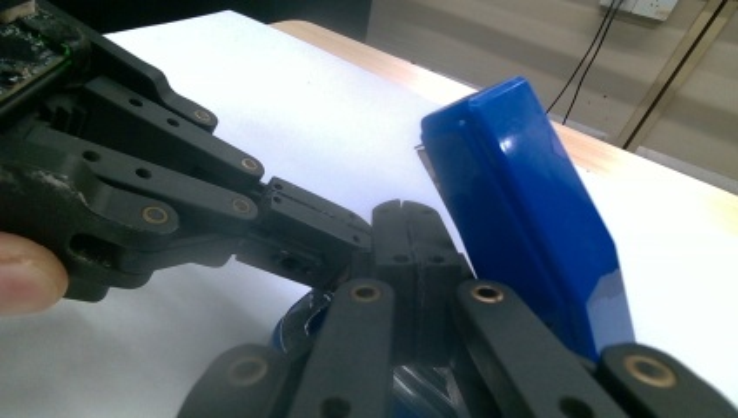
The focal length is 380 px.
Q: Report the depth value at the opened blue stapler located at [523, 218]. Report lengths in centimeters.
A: ~6.4cm
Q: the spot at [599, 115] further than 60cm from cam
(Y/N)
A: Y
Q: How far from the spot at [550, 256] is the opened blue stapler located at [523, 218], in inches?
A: ~0.3in
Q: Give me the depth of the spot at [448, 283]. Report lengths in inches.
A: ~2.6in
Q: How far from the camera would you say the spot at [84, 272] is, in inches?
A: ~3.1in
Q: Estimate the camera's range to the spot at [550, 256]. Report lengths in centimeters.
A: ~6.3cm
